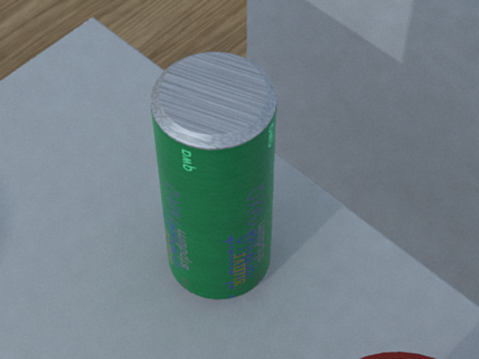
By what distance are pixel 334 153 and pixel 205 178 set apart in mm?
413

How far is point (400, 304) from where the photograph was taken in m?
0.526

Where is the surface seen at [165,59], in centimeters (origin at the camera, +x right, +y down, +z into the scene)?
(-12.7, -20.6, 178.3)

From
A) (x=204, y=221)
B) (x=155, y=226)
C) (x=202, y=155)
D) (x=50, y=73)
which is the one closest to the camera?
(x=202, y=155)

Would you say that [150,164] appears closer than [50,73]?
Yes

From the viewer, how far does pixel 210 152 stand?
423mm

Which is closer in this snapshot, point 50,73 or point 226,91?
point 226,91

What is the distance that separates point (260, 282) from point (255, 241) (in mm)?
44

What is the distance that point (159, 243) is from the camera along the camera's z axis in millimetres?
548

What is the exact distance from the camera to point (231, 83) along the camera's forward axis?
1.431 ft

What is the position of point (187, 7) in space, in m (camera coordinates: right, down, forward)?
(-0.093, -0.307, 1.855)

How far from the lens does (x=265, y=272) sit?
0.529 meters

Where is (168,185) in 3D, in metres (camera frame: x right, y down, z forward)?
(-0.031, 0.002, 0.459)

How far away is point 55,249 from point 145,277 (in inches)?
2.02

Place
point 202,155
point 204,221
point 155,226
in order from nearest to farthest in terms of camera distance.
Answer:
1. point 202,155
2. point 204,221
3. point 155,226

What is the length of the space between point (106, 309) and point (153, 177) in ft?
0.277

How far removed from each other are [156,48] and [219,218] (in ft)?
4.477

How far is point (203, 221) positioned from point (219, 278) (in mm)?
51

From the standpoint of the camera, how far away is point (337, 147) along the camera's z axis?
83.1 centimetres

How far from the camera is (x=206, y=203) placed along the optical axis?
1.487ft

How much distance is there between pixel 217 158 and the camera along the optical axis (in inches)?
16.81

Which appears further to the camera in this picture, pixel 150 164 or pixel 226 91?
pixel 150 164

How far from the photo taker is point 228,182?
442 mm
